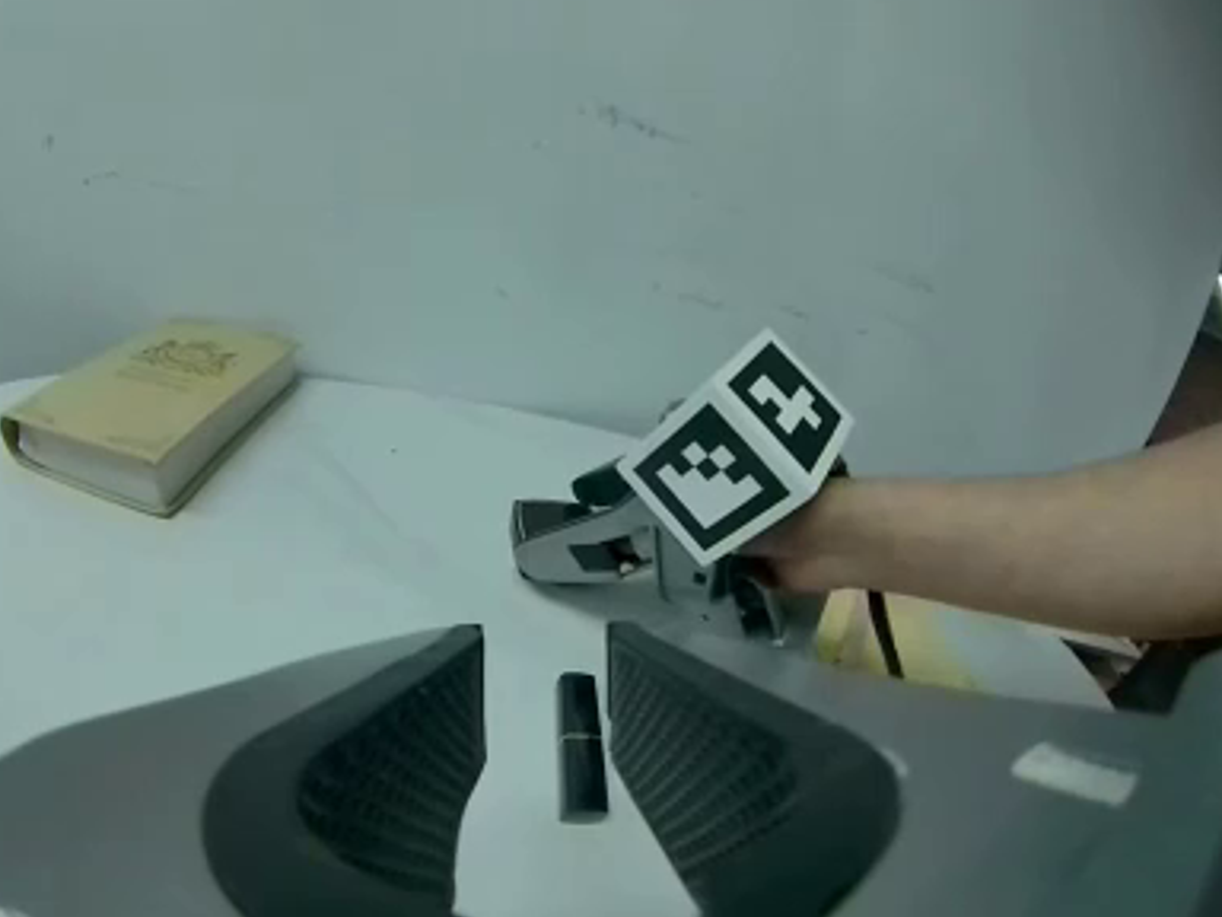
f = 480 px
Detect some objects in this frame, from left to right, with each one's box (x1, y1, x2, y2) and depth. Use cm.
- beige hardcover book: [0, 322, 296, 516], 27.3 cm
- black lipstick tube: [557, 672, 608, 825], 18.9 cm

